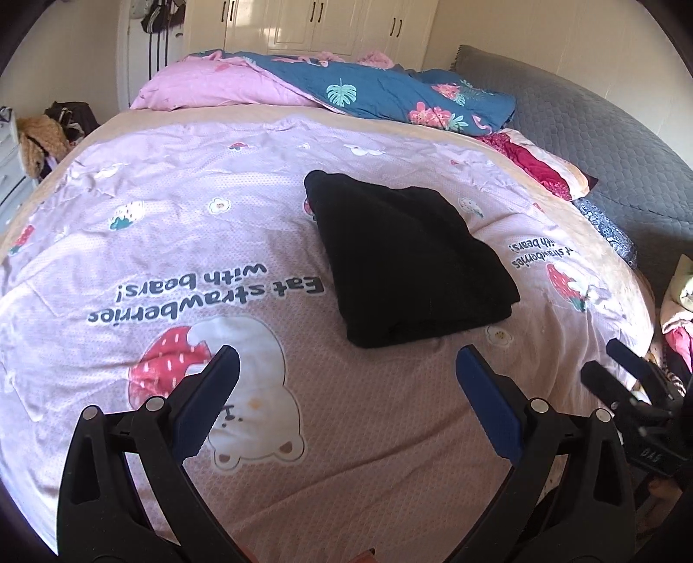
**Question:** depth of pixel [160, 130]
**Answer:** 0.434 m

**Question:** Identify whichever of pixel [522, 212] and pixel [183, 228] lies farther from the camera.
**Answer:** pixel [522, 212]

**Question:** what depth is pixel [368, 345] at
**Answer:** 0.238 m

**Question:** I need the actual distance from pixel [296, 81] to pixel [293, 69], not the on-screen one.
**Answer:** 0.068 m

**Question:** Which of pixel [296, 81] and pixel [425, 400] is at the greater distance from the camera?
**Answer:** pixel [296, 81]

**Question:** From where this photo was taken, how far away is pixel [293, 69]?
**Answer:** 0.812 m

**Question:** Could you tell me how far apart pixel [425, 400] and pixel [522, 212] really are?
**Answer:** 0.499 m

